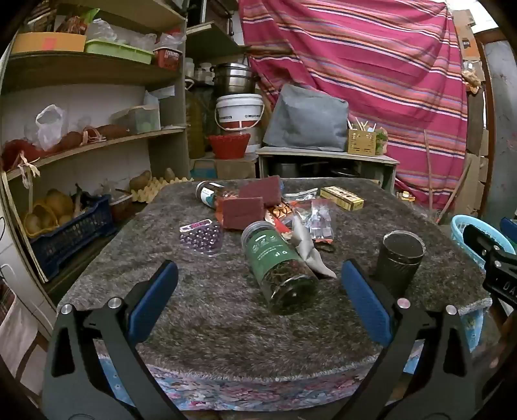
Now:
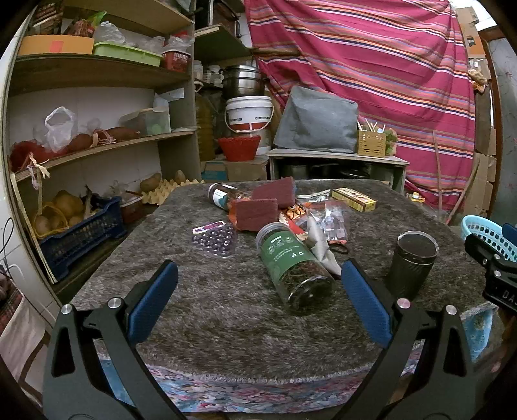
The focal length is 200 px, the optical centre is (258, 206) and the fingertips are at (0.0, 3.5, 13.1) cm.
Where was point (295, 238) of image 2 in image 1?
[280, 237]
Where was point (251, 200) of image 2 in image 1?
[238, 198]
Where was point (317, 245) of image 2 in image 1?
[301, 244]
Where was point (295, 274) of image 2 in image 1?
[278, 273]
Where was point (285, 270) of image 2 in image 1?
[268, 269]
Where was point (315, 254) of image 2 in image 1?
[300, 253]
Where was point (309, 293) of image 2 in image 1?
[292, 292]
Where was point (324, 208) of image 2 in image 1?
[310, 207]
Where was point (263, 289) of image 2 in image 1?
[248, 287]
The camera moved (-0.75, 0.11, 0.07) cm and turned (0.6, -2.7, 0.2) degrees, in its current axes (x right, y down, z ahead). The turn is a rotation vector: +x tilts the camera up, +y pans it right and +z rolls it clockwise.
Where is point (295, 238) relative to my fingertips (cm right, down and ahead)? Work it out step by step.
Match in image 1: (280, 237)
Lens distortion: small
With the camera's turn undone = (280, 237) rotated by (-0.6, 2.7, -0.2) degrees = (290, 239)
Disparity in x = 290 - 295 = -5 px, too small to triangulate
Depth ~ 24.9 cm
Right of the camera = (x - centre x) * depth / focal length = (295 - 258) * 24.9 / 200 = 4.6 cm
Down from the camera = (y - centre y) * depth / focal length = (238 - 206) * 24.9 / 200 = 4.0 cm
From the fingertips = (right, down, depth) - fingertips = (4.6, 4.0, 24.9) - (0.0, 3.5, 13.1) = (4.6, 0.5, 11.8) cm
Between the fingers? no
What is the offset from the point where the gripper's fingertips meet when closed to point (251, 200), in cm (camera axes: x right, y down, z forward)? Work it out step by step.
Match in image 1: (238, 198)
Lens distortion: small
With the camera's turn undone = (238, 198) rotated by (-0.6, 2.7, -0.2) degrees = (247, 200)
Disparity in x = 247 - 251 = -4 px, too small to triangulate
Depth ~ 36.0 cm
Right of the camera = (x - centre x) * depth / focal length = (251 - 258) * 36.0 / 200 = -1.3 cm
Down from the camera = (y - centre y) * depth / focal length = (200 - 206) * 36.0 / 200 = -1.1 cm
From the fingertips = (right, down, depth) - fingertips = (-1.3, -1.1, 36.0) - (0.0, 3.5, 13.1) = (-1.3, -4.6, 22.9) cm
Between the fingers? no
